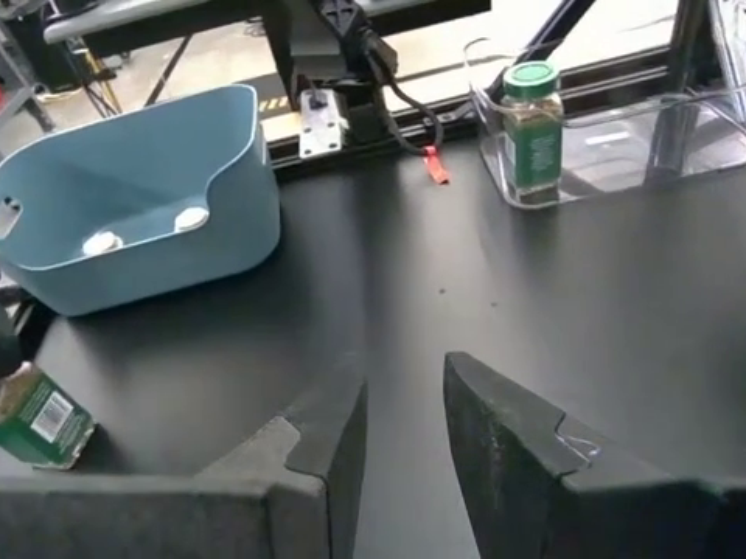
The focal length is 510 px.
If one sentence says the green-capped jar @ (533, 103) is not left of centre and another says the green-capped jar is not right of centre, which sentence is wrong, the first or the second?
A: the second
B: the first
A
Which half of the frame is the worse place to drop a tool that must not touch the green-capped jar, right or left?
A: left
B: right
B
